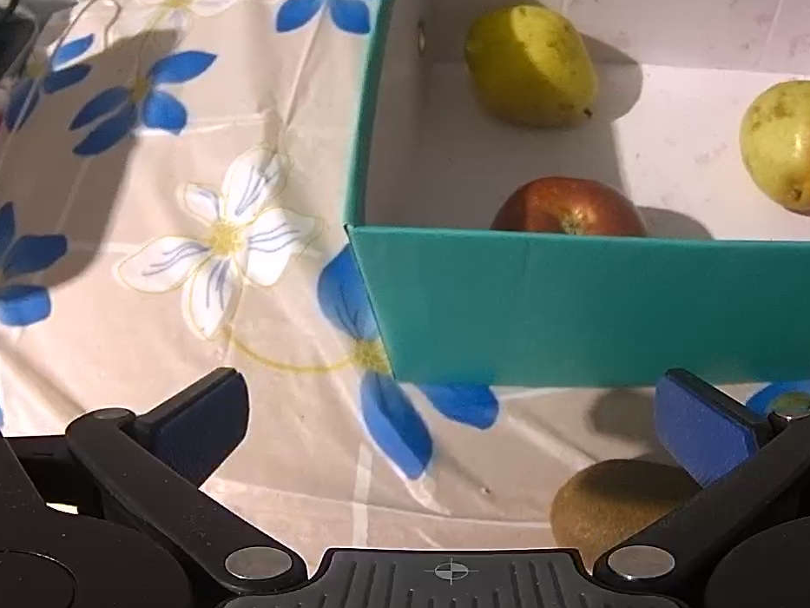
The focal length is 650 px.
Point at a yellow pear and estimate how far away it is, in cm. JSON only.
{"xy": [531, 69], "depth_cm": 31.1}
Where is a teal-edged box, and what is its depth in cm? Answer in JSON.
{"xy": [695, 10], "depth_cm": 34.0}
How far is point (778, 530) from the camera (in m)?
0.06
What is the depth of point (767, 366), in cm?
23.5
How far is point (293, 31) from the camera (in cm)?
41.5
